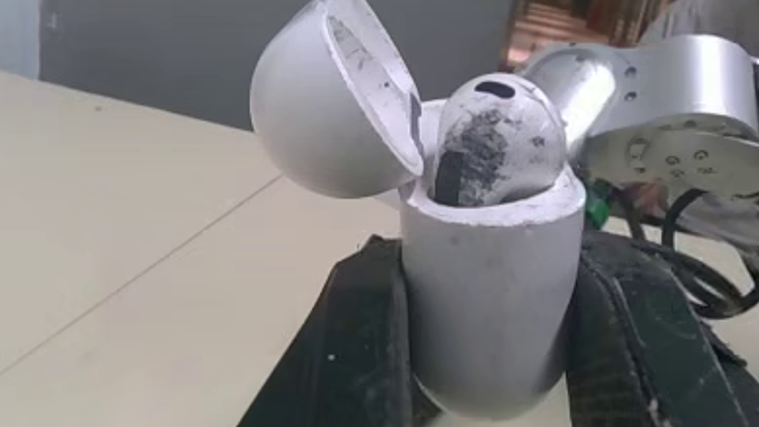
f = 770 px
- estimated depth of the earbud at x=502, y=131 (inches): 3
